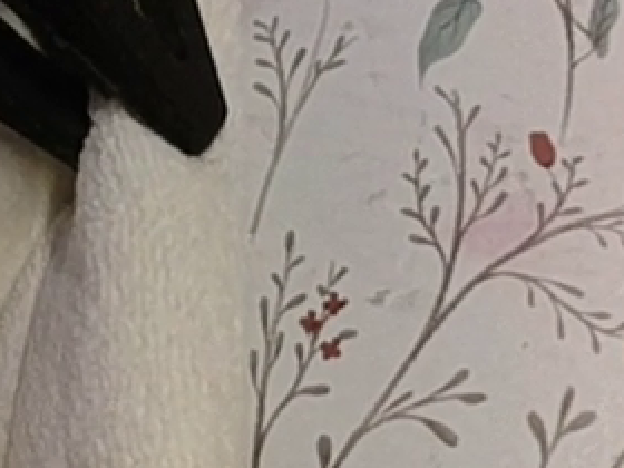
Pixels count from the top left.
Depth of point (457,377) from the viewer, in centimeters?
Maybe 13.3 centimeters.
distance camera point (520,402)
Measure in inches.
Maybe 5.2 inches.
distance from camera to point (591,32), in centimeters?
It's roughly 16.3 centimeters from the lens.
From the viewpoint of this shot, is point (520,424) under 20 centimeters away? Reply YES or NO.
YES.
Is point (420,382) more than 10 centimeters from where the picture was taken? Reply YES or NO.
YES.
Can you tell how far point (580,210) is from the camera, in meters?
0.145 meters from the camera.
